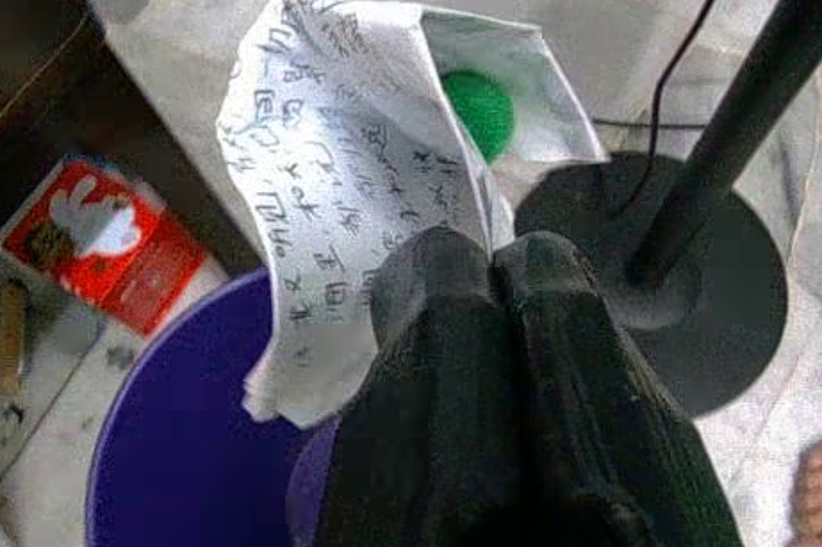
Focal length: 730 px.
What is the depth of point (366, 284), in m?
0.132
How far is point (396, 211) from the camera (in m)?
0.134
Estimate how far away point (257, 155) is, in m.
0.132
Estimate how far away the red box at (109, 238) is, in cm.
68.0
